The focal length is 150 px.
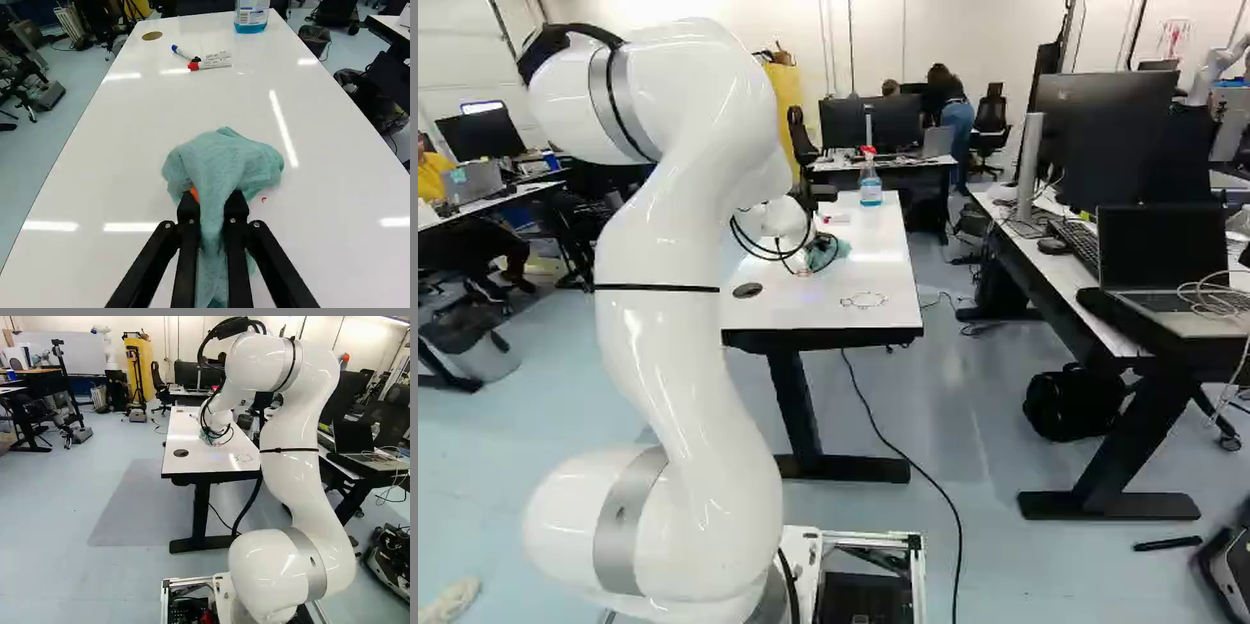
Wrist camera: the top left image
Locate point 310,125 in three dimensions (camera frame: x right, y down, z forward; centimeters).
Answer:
(19.0, -6.7, 29.1)

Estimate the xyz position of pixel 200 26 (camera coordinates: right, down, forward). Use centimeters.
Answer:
(-4.2, -52.5, 59.4)

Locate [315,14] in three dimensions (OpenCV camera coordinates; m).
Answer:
(1.777, -2.502, 2.519)

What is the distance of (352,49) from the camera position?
200.4 centimetres

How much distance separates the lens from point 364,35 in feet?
7.322

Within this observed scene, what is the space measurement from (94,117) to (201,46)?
15.50 inches

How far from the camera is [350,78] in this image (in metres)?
0.974

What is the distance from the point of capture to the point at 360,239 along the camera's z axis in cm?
18.6

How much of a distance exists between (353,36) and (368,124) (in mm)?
3247

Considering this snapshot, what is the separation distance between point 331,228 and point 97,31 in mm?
3766

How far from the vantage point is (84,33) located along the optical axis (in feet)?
8.382

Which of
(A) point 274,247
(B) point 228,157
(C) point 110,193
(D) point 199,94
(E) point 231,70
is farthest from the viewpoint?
(E) point 231,70

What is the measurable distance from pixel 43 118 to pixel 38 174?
77.9 centimetres

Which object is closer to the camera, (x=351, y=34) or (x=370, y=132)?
(x=370, y=132)

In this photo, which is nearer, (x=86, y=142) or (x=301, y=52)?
(x=86, y=142)

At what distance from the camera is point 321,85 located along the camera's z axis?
35.3cm

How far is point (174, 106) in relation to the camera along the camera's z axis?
0.344m

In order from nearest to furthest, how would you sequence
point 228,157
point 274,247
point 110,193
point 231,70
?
point 274,247 → point 228,157 → point 110,193 → point 231,70

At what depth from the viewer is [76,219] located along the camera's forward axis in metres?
0.219

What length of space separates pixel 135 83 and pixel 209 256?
44.3 cm

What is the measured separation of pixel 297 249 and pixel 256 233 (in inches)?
4.39

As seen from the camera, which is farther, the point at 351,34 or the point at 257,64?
the point at 351,34

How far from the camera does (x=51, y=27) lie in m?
3.077
